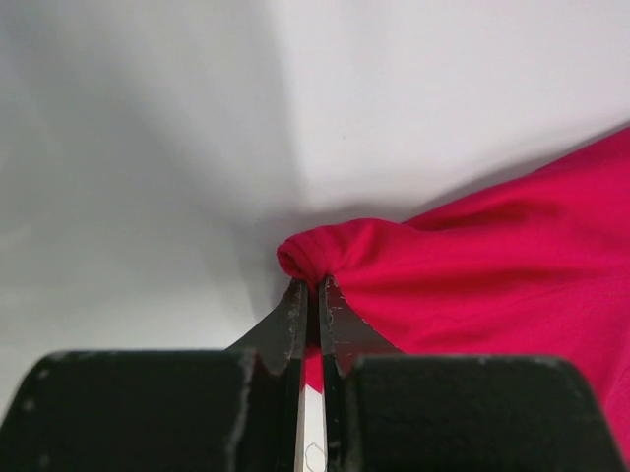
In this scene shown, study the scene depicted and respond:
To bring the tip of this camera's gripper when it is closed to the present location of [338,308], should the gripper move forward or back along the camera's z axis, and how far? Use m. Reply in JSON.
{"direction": "back", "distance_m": 0.042}

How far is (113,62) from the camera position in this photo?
0.381 ft

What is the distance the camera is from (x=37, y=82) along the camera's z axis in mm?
113

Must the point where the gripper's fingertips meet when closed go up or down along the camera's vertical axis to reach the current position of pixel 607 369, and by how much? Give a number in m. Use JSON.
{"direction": "down", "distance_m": 0.058}

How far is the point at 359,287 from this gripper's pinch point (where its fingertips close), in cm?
2.0

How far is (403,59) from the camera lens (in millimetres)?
139

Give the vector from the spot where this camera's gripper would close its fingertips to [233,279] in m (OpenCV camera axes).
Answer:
(-0.032, -0.001, 0.005)

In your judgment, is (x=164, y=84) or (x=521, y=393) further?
(x=164, y=84)

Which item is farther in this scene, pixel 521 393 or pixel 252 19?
pixel 252 19

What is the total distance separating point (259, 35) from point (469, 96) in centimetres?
8.4

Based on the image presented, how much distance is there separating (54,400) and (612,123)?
0.224 metres

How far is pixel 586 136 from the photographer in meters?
0.175

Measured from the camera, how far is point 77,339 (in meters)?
0.146

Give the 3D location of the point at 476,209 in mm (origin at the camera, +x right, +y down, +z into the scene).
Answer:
(67, -12, 161)

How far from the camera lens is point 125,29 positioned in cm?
11.4

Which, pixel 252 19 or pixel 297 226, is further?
pixel 297 226

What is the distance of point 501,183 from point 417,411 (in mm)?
156

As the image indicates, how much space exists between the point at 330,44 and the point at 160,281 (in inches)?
4.17

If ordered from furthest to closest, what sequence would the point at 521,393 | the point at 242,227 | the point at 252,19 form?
the point at 242,227 → the point at 252,19 → the point at 521,393

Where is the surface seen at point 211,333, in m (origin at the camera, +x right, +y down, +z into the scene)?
(-0.045, 0.040, 0.161)

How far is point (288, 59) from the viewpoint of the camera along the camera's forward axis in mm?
129

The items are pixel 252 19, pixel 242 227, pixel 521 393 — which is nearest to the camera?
pixel 521 393

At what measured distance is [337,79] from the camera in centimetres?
13.6

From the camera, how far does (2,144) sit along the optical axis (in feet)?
0.382

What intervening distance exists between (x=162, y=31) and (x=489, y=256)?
0.148 metres

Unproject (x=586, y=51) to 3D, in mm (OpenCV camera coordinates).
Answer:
(111, -78, 158)
